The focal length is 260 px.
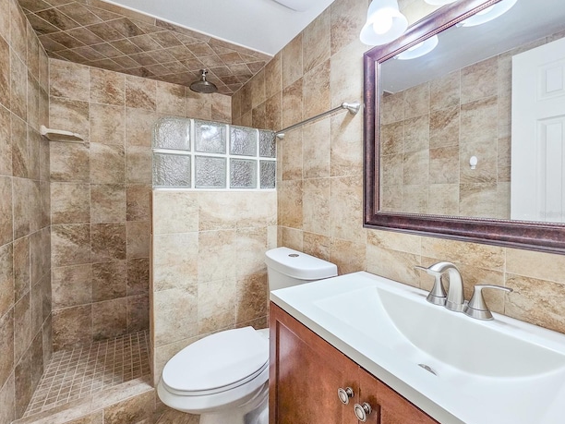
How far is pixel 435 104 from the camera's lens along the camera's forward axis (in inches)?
36.1

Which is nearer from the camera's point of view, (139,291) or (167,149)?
(167,149)

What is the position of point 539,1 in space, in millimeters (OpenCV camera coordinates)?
(667, -546, 694)

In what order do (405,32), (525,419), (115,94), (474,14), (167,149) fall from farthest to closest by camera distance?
(115,94), (167,149), (405,32), (474,14), (525,419)

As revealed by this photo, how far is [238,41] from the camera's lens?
5.37 ft

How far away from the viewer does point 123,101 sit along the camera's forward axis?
80.8 inches

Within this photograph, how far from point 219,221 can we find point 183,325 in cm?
63

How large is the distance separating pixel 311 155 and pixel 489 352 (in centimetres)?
108

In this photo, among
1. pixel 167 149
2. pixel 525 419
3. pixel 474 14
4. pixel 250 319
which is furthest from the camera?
pixel 250 319

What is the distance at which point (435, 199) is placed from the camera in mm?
913

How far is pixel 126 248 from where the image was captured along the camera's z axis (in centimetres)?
211

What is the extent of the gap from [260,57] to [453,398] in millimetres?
1979

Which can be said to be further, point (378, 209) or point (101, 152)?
point (101, 152)

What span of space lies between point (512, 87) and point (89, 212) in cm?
247

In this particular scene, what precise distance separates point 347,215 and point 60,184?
2.03 metres

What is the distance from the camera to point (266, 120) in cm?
187

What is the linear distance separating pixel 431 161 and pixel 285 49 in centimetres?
123

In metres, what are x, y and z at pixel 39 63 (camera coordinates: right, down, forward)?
(-1.53, -0.93, 1.63)

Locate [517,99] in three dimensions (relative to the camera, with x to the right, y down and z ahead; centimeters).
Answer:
(64, -31, 73)

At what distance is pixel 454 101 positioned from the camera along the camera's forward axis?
2.83 ft

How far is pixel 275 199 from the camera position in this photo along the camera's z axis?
174cm

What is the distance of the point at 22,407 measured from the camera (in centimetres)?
129

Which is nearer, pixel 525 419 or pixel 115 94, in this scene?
pixel 525 419
